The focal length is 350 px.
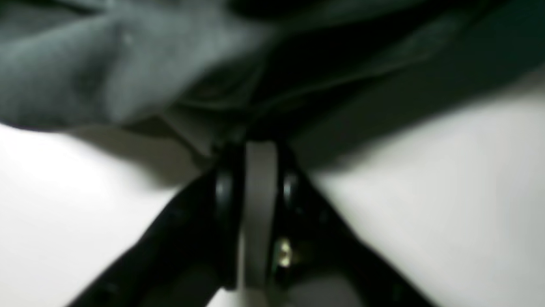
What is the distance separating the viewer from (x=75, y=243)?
12.7cm

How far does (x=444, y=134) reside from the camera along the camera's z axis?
0.136 metres

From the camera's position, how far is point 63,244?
127 millimetres

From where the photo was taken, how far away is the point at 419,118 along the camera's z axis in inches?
5.38

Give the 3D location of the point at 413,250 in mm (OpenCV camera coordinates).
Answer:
(51, 36, 129)

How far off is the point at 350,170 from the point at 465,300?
0.203 ft

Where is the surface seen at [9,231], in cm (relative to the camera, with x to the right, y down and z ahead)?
(-10.1, 3.0, 12.7)

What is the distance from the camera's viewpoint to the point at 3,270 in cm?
12.5

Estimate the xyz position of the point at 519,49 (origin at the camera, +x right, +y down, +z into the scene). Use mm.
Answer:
(92, -39, 141)

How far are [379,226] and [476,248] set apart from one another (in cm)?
3.6

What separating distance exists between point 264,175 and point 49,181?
0.297ft

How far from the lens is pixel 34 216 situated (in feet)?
0.422

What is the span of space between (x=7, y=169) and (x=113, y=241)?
0.167 ft

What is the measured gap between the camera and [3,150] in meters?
0.132

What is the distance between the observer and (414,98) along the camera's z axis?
138mm

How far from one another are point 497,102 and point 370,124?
4.8cm

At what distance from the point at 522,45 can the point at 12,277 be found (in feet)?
0.691

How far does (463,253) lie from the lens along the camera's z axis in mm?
129
